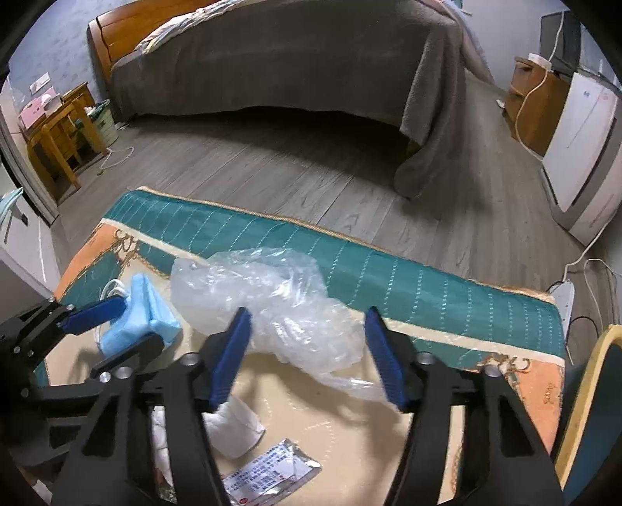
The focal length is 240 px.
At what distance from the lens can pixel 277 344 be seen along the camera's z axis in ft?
0.37

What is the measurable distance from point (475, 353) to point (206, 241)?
0.21m

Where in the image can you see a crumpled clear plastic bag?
(271,296)

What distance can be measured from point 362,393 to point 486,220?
593 millimetres

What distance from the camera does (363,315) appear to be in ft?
0.45

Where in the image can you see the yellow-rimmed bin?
(583,409)

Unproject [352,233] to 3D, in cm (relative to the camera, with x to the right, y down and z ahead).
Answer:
(9.1, -4.3, 47.8)

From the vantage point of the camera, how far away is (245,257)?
13.5 centimetres

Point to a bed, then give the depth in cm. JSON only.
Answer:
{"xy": [291, 58], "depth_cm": 45.4}

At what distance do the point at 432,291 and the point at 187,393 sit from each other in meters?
0.14

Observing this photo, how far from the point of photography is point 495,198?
0.53 metres

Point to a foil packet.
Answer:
(271, 471)

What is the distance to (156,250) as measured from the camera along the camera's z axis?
17.5cm

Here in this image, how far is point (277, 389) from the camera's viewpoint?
0.401ft

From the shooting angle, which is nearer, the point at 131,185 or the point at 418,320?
the point at 418,320

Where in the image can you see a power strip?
(566, 300)

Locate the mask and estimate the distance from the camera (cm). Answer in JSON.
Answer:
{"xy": [143, 308], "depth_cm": 12.0}

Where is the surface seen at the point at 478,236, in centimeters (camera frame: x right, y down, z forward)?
(40.4, -4.3, 46.0)

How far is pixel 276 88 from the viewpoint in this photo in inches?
21.35

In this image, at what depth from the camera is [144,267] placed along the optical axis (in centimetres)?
16.8

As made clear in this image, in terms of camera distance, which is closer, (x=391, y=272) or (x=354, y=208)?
(x=391, y=272)

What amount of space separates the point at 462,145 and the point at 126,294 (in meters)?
0.75
